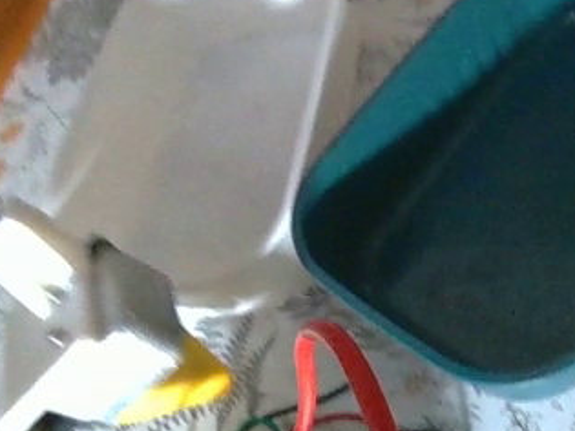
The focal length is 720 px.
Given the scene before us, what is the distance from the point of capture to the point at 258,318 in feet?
1.318

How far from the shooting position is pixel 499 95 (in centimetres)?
40.2

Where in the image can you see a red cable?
[356, 389]

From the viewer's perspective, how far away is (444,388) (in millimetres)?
335

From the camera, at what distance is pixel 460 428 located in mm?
322

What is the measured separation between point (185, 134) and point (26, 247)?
0.278 m

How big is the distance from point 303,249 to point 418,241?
80mm

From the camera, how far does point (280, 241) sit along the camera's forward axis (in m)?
0.346

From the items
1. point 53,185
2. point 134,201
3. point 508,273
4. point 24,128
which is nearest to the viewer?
point 508,273

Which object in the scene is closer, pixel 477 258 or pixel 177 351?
pixel 177 351

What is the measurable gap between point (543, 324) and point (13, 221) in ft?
0.757

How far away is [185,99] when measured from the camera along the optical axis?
1.696 ft

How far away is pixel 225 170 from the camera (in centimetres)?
46.7

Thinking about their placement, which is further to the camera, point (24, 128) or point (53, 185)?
point (24, 128)

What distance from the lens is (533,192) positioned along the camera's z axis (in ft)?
1.191

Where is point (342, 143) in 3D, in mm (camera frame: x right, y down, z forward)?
(28, -36, 355)

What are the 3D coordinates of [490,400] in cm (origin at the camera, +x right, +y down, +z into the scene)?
(9.5, 8.7, 32.2)

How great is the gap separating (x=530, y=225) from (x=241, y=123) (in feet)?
0.689
